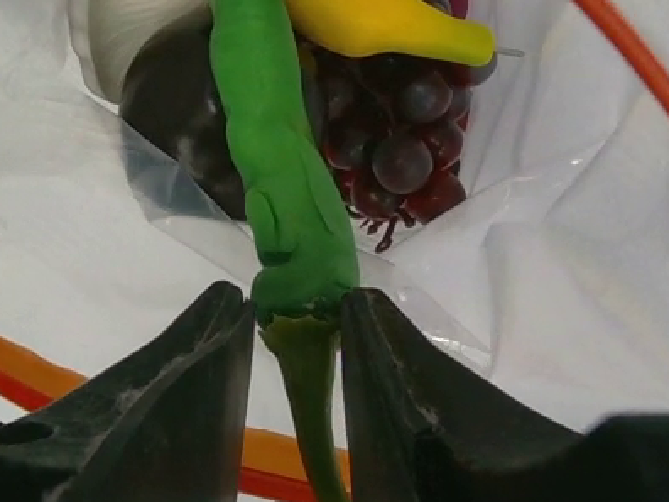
Between the surface at (551, 244) and the surface at (301, 323), the one that lies farther from the camera is the surface at (551, 244).
Between the surface at (80, 278) and the surface at (382, 178), the one that lies farther from the camera is the surface at (80, 278).
Between the surface at (539, 132) and the surface at (407, 213), the one that lies farther from the camera is the surface at (539, 132).
The surface at (524, 401) lies at roughly 371 mm from the camera.
